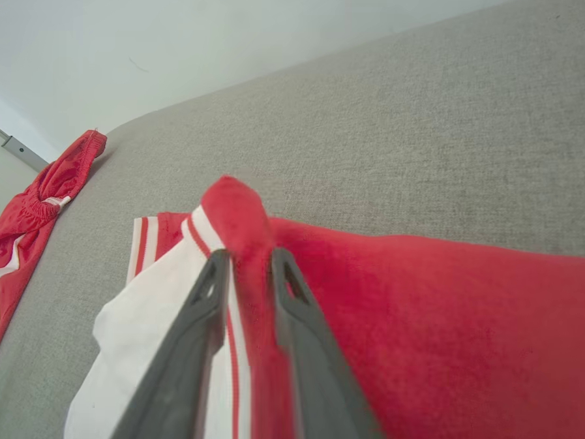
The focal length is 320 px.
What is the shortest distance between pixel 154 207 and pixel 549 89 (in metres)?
0.254

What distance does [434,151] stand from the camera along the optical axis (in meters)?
0.166

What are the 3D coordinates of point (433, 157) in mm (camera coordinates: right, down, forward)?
(68, -30, 164)

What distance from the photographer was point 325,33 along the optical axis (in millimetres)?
430

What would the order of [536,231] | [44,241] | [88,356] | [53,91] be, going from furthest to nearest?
[53,91] > [44,241] > [88,356] > [536,231]

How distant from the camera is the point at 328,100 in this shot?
235 millimetres

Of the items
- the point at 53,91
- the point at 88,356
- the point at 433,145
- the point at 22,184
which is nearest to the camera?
the point at 433,145

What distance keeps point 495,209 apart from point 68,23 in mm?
709

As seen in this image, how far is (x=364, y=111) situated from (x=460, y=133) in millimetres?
62

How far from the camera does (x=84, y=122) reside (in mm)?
756

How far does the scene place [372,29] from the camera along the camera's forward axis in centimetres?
41.1

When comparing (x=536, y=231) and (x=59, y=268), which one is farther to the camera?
(x=59, y=268)

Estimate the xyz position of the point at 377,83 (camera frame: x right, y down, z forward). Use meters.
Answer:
(0.057, -0.092, 0.223)

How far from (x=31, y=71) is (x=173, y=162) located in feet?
2.179

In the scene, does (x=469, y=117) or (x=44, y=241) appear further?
(x=44, y=241)

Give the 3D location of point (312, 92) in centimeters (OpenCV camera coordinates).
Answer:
(1.5, -10.0, 25.4)

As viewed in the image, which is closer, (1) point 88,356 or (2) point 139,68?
(1) point 88,356

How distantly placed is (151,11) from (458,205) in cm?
53.5

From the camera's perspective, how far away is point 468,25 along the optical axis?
22.7 centimetres

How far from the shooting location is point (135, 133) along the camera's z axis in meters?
0.400

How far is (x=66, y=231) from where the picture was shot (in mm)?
312

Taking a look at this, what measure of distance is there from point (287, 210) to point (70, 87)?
747 millimetres

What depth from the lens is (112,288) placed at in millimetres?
218
